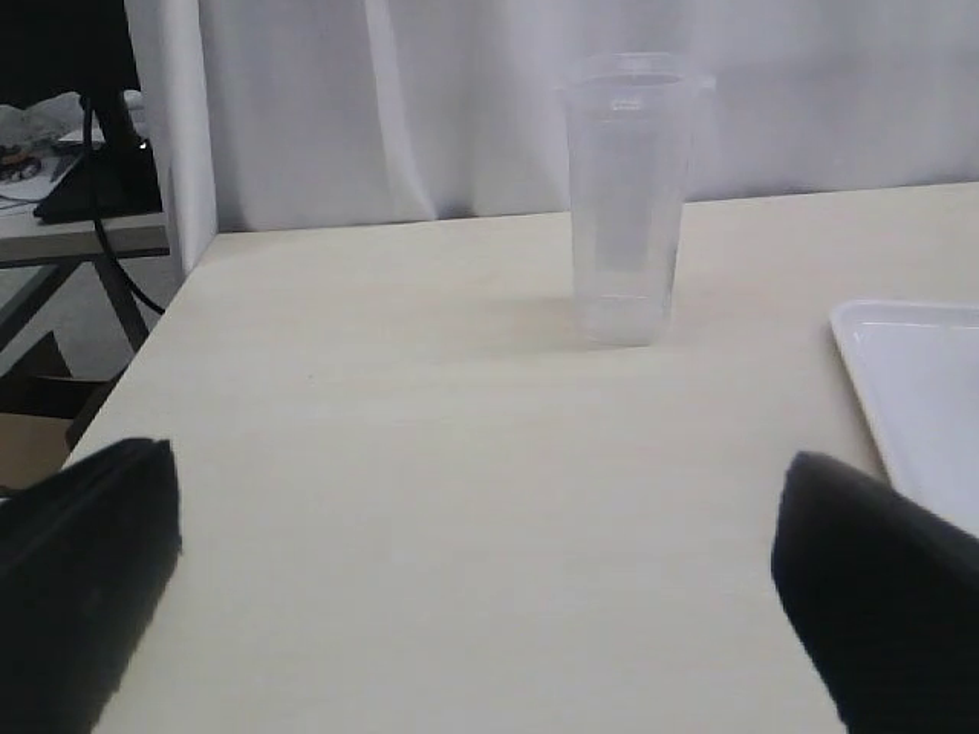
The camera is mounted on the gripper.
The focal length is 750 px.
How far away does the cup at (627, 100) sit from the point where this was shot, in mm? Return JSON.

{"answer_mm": 399}

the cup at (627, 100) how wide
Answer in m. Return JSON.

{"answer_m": 0.066}

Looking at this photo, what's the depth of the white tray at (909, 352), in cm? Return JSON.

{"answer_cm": 46.1}

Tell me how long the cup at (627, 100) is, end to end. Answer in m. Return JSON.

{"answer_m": 0.180}

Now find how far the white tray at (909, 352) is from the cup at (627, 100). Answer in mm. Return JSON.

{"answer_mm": 235}

